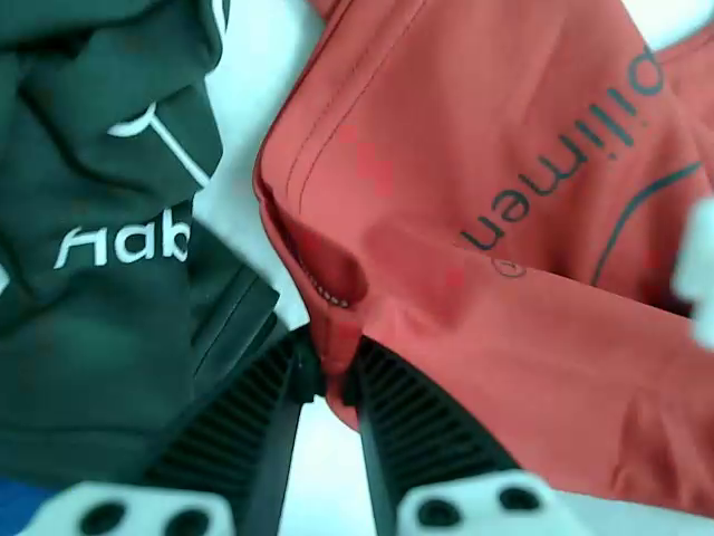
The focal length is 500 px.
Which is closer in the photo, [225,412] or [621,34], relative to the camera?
[225,412]

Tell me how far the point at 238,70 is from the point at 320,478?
170 mm

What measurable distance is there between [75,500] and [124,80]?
0.353 feet

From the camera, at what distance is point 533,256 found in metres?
0.188

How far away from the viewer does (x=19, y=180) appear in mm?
139

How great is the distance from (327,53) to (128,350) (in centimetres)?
11.4

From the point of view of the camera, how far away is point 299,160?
16.9 centimetres

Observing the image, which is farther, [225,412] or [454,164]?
[454,164]

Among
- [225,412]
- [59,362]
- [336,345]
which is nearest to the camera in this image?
[225,412]

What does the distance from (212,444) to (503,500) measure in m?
0.050

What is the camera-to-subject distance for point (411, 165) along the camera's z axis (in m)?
0.177

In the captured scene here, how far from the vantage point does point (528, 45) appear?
0.166 m

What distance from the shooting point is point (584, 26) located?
0.164 m

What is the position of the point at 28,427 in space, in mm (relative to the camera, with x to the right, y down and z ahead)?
(-101, 48, 155)

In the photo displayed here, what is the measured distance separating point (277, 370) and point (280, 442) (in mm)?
16

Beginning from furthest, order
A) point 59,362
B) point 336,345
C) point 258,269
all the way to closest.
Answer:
point 258,269, point 59,362, point 336,345

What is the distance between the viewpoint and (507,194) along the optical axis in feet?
0.592

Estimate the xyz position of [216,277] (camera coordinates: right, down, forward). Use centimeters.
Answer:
(-5.0, 0.3, 18.0)

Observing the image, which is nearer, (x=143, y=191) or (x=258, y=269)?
(x=143, y=191)

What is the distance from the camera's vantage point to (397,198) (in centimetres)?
18.1

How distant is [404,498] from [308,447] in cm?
15.0

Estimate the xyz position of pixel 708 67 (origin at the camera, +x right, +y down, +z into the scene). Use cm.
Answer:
(12.4, -7.1, 17.7)

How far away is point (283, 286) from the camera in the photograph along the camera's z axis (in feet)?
0.650
